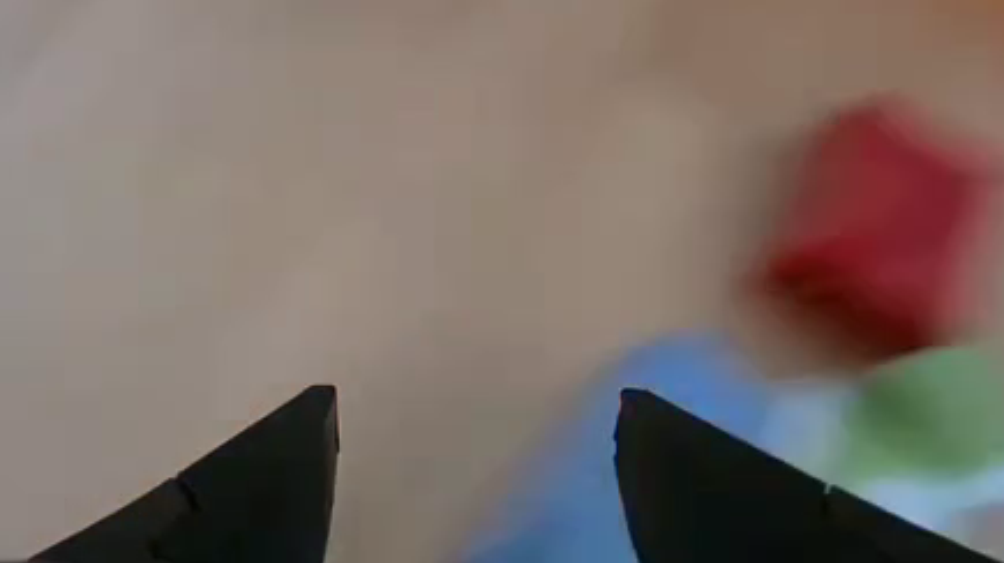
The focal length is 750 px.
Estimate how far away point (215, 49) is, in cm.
20.6
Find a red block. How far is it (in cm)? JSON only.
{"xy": [892, 204], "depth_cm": 18.8}
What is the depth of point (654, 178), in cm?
21.3
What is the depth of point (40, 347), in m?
0.17
